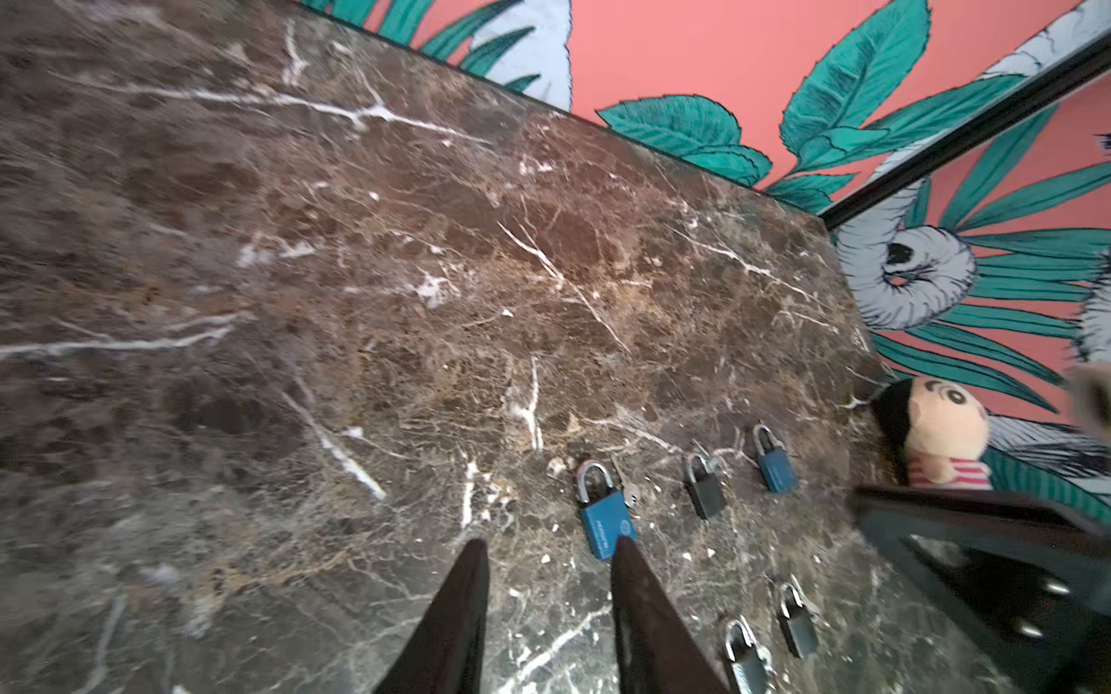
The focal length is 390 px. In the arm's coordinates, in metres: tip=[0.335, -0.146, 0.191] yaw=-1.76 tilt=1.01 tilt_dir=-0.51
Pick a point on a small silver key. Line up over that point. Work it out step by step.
Small silver key: pixel (628, 491)
Going straight down, the gripper lands at: (404, 553)
Offset right in the image: about 0.173 m
Offset up in the image: about 0.040 m
Image right, in the arm's axes = (cos(yaw), sin(yaw)) = (cos(-1.76), sin(-1.76)) = (-0.188, -0.982)
Image up, in the arm's axes = (-sin(yaw), cos(yaw)) = (0.982, -0.188)
Move = offset right * image right + offset up * image up = 0.173 * (-0.188, -0.982) + 0.040 * (0.982, -0.188) = (0.007, -0.177) m
Target = tip + move = (0.335, -0.146) + (0.007, -0.177) = (0.342, -0.323) m
Length of the move = sqrt(0.007^2 + (-0.177)^2) = 0.177 m
Lined up to begin with (within 0.02 m)? 0.177 >= 0.02, so no
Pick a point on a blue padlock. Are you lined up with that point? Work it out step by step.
Blue padlock: pixel (604, 519)
Going straight down, the gripper lands at: (404, 553)
Offset right in the image: about 0.137 m
Offset up in the image: about 0.019 m
Image right, in the arm's axes = (cos(yaw), sin(yaw)) = (cos(-1.76), sin(-1.76)) = (-0.188, -0.982)
Image up, in the arm's axes = (-sin(yaw), cos(yaw)) = (0.982, -0.188)
Move = offset right * image right + offset up * image up = 0.137 * (-0.188, -0.982) + 0.019 * (0.982, -0.188) = (-0.007, -0.138) m
Target = tip + move = (0.335, -0.146) + (-0.007, -0.138) = (0.328, -0.284) m
Length of the move = sqrt((-0.007)^2 + (-0.138)^2) = 0.138 m
Lined up (within 0.02 m)? 0.138 >= 0.02, so no
